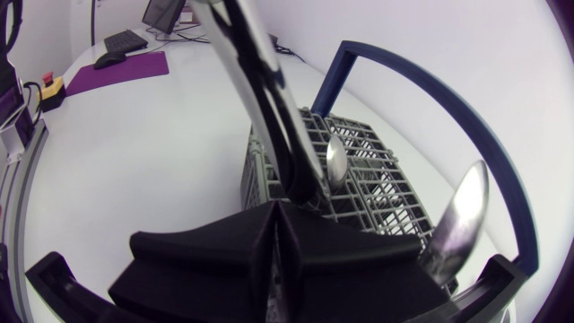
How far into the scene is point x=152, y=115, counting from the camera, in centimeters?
33.4 cm

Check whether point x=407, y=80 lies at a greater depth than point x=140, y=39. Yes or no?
no

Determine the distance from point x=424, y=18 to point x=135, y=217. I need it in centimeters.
77.3 cm

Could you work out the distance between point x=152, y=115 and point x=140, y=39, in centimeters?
61.6 cm

